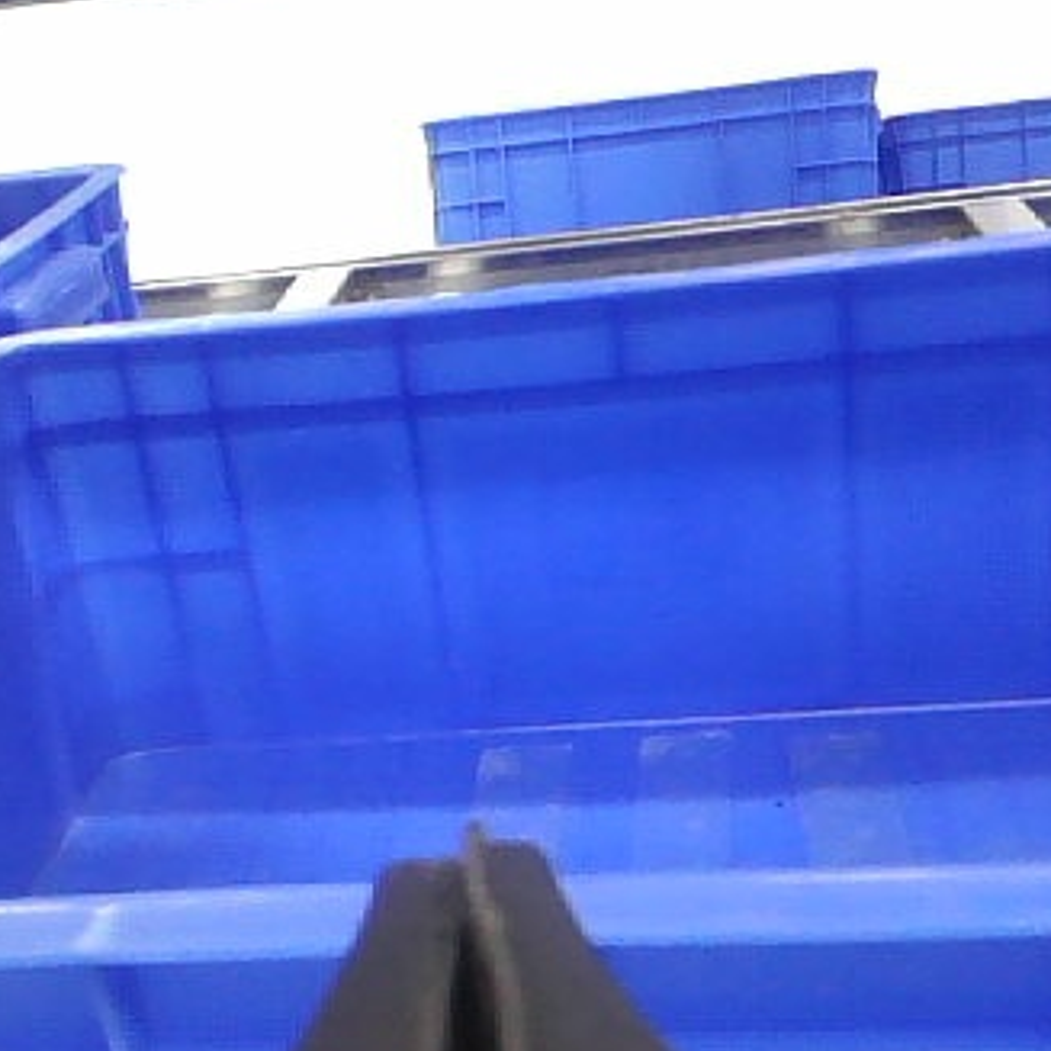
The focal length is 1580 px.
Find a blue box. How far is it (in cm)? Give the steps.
Pixel: (760, 143)
Edge pixels: (435, 185), (879, 132)
Size in pixels = sqrt((879 - 435)**2 + (185 - 132)**2) = 447 px
Real size ~ 41.7 cm
Distance from the camera = focal length * real size / size in pixels = 1580 * 41.7 / 447 = 147.4 cm
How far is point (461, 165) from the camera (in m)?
1.52
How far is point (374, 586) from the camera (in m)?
0.54
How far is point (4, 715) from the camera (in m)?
0.50
